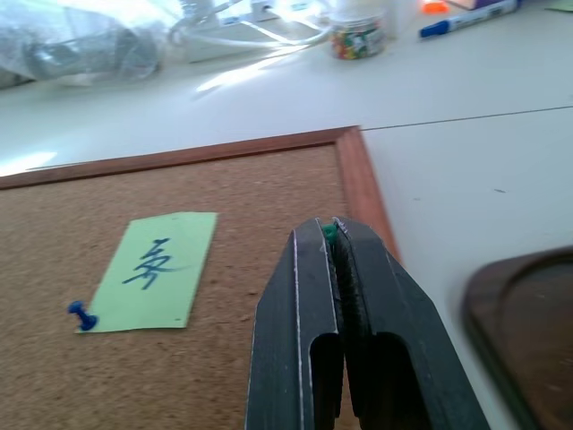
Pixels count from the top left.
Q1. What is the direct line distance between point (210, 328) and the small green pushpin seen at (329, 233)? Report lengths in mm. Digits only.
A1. 82

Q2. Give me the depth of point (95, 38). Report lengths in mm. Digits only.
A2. 428

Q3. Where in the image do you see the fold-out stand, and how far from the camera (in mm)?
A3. Not found

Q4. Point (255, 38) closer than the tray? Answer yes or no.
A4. No

